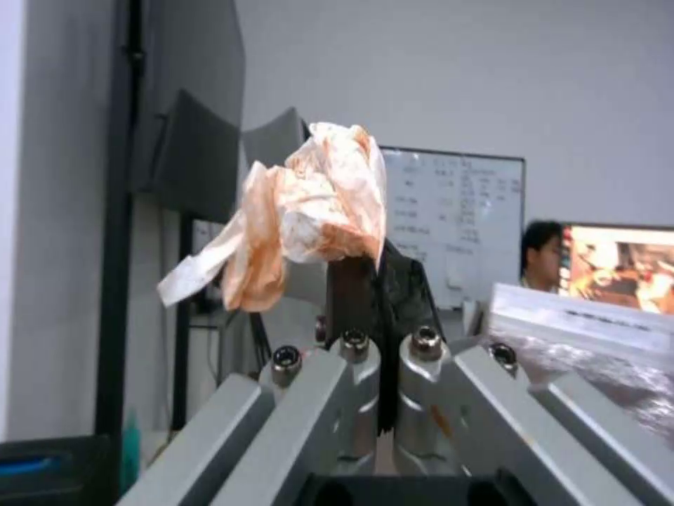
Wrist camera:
Prompt: how far is the surface at (202, 303) from the surface at (320, 58) in real life
In feet, please. Reply in plain English.
Response: The real-world distance between the surface at (320, 58) and the surface at (202, 303) is approximately 5.5 feet.

Prompt: how far is the surface at (373, 65) from the surface at (530, 171) in real life
In feet, please. Reply in plain English.
Response: The real-world distance between the surface at (530, 171) and the surface at (373, 65) is approximately 4.7 feet.

Prompt: how far is the surface at (342, 259) from the surface at (503, 183) in real life
In feet, please. Reply in plain English.
Response: The real-world distance between the surface at (503, 183) and the surface at (342, 259) is approximately 9.9 feet.

Prompt: Depth to the surface at (202, 303), please. In feet, please. Reply in plain English.
Response: The z-distance from the camera to the surface at (202, 303) is 6.0 feet.

Prompt: Check whether the distance from the camera to the surface at (342, 259) is below 0.2 feet. (Y/N)
Response: N

